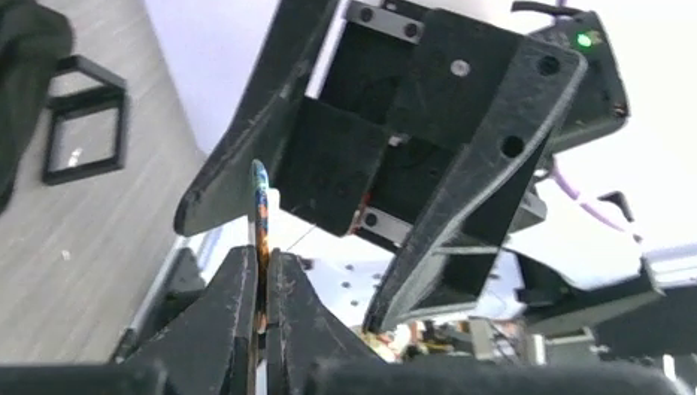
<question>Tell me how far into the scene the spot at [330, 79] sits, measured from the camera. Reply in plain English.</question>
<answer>The camera is 0.278 metres from the spot at [330, 79].</answer>
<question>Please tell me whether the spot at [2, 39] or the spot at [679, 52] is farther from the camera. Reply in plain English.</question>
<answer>I think the spot at [679, 52].</answer>
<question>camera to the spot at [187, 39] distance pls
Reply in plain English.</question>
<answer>Roughly 0.784 metres from the viewpoint.</answer>
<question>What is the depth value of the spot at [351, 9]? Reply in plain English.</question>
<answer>Looks like 0.268 metres.</answer>
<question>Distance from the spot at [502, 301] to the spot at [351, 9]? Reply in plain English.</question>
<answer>My estimate is 0.391 metres.</answer>
